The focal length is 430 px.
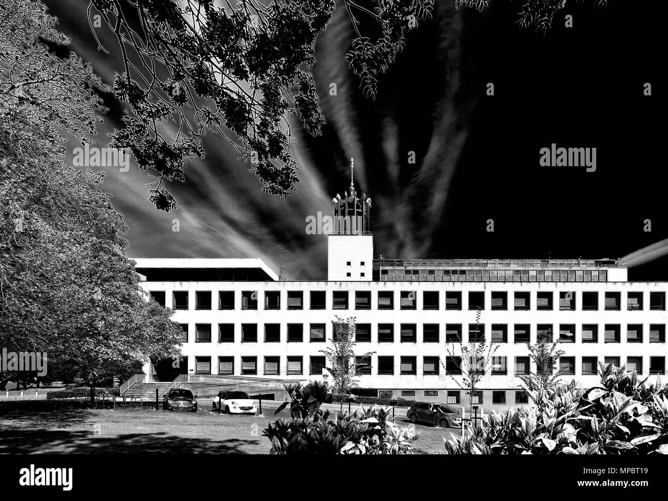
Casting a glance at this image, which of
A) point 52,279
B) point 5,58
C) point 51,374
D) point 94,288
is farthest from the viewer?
point 51,374

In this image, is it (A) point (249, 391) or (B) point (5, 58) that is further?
(A) point (249, 391)

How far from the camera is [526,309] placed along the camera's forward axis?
45.4 meters

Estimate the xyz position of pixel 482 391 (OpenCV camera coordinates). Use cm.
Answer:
(1491, 1415, 4354)

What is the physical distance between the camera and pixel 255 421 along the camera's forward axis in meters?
19.5

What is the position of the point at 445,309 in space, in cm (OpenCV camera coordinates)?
(1155, 613, 4519)

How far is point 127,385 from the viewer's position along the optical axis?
35958 millimetres

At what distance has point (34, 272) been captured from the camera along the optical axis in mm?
10847

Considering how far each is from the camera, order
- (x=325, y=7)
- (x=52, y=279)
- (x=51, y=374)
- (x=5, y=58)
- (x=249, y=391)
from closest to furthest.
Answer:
(x=325, y=7), (x=5, y=58), (x=52, y=279), (x=51, y=374), (x=249, y=391)

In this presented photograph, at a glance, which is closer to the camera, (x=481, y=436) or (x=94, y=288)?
(x=481, y=436)

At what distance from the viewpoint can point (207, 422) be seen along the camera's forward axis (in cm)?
1892

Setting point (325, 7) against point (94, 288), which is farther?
point (94, 288)

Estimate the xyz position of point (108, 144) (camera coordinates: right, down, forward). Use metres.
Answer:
(-3.47, -1.63, 6.69)

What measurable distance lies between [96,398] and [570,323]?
44.4 metres

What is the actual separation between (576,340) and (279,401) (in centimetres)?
3067

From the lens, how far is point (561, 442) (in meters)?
4.17

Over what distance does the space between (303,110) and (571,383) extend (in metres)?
5.30

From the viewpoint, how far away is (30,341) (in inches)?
492

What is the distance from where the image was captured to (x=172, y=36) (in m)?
6.42

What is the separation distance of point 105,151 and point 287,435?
5.98 m

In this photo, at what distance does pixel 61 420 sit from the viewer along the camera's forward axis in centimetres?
1729

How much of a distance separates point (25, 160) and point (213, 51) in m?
5.64

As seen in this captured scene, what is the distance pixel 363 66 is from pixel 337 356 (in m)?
27.4
